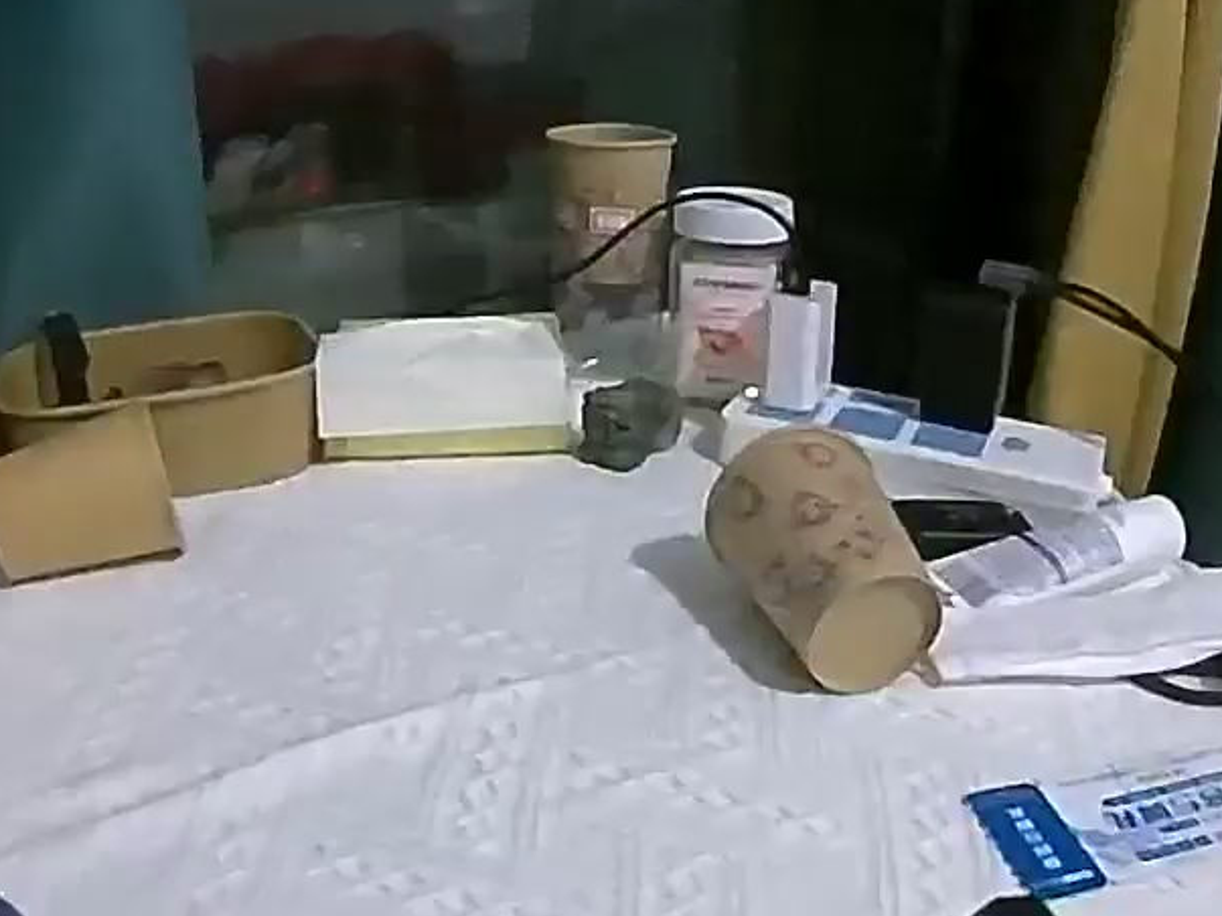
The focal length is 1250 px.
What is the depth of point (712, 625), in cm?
48.5
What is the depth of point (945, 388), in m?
0.581
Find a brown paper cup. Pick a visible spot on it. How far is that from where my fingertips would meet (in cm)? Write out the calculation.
Where the fingertips would meet: at (493, 899), depth ≈ 12.9 cm
Brown paper cup: at (797, 519), depth ≈ 43.8 cm
Forward = object depth − fingertip depth = 43.8 − 12.9 = 30.9 cm
Right of the fingertips ≈ 11.1 cm
Down from the fingertips ≈ -4.9 cm
Total distance = √(forward² + right² + down²) = √(30.9² + 11.1² + (-4.9)²) = 33.2 cm
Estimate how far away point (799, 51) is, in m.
1.179
